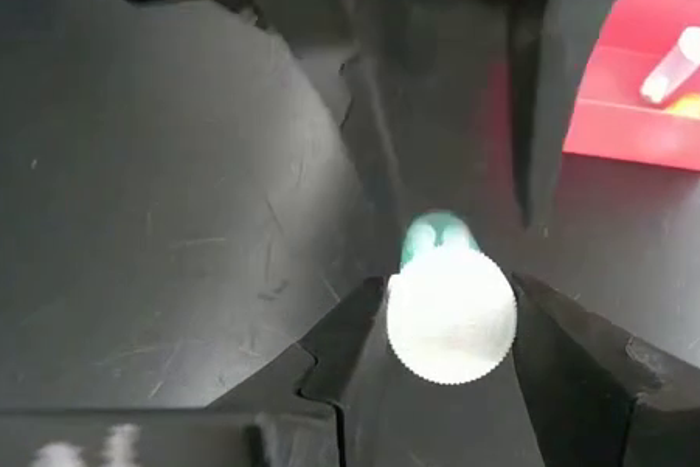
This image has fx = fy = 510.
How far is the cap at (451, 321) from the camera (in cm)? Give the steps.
Actual size ≈ 2.8 cm
Edges: (451, 245), (451, 383)
Size in pixels = 383 − 245 = 138 px
Distance from the camera = focal length × actual size / size in pixels = 510 × 2.8 / 138 = 10.3 cm
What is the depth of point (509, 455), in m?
0.281
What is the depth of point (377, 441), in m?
0.272
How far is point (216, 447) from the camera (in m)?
0.036
